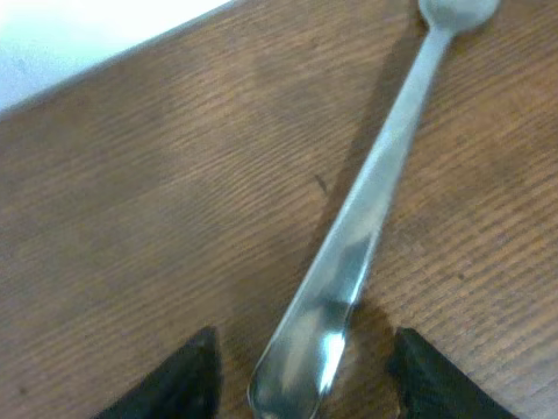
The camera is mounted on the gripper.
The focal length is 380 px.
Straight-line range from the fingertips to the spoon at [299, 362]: 7 millimeters.
